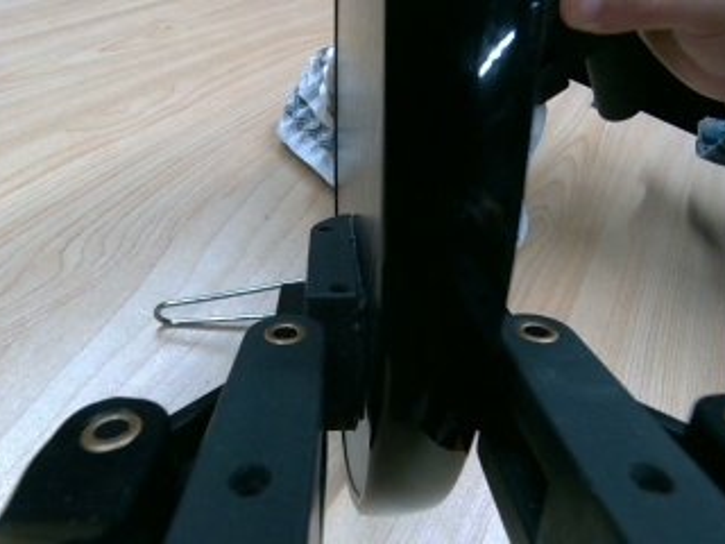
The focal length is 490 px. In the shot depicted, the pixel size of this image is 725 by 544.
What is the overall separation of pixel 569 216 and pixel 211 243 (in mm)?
216

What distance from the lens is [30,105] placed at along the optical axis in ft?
0.876

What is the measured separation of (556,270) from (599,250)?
42 mm

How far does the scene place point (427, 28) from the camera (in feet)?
0.175

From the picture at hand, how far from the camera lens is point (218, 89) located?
31.9 centimetres

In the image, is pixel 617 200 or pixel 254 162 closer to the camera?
pixel 254 162

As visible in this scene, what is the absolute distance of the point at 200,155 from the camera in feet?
0.889

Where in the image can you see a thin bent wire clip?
[227,295]

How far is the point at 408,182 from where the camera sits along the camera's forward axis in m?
0.060

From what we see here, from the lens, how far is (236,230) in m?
0.238

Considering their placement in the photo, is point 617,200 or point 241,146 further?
point 617,200

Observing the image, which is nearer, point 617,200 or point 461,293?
point 461,293

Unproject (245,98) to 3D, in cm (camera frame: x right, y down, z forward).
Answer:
(-7.7, -11.4, 32.0)

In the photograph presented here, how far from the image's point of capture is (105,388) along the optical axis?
0.172m

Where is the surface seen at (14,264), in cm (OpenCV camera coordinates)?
(-14.4, -0.3, 19.7)

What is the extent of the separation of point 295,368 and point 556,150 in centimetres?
34.4

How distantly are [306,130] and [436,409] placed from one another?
0.807ft

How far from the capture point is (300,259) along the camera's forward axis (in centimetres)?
23.5
